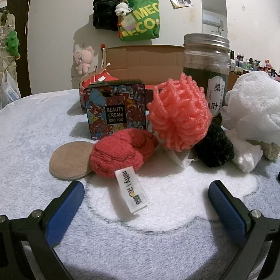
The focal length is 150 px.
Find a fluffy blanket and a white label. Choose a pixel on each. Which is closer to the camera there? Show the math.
Fluffy blanket: pixel (23, 126), depth ~ 21.5 cm
White label: pixel (132, 190), depth ~ 8.8 cm
Comparison: 8.8 < 21.5
Closer to the camera: white label
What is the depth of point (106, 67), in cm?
41.3
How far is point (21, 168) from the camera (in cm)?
12.1
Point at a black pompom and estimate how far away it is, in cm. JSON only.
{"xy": [215, 145], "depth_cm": 11.8}
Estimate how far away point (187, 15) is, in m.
0.99
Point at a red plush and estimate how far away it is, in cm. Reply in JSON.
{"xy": [121, 153], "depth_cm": 10.7}
